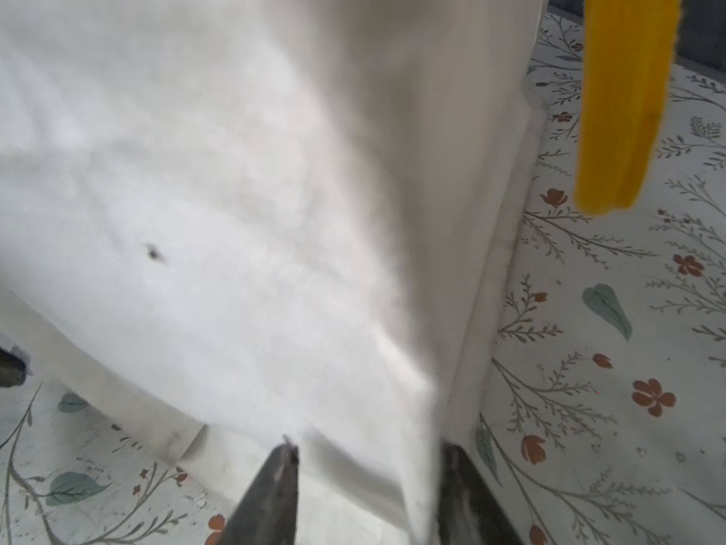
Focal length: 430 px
How far from pixel column 114, row 161 is pixel column 519, row 458?
[A] 16.3 inches
[B] 35.6 inches
[C] 7.5 inches
[C]
In three-dimensional space, how far apart are pixel column 134, row 522 and pixel column 632, row 274?
[A] 1.1 inches
[B] 2.4 inches
[C] 5.1 inches
[D] 10.9 inches
[D]
Need to know the nearer one: pixel column 493, row 536 or pixel column 66, row 504.
[A] pixel column 493, row 536
[B] pixel column 66, row 504
[A]
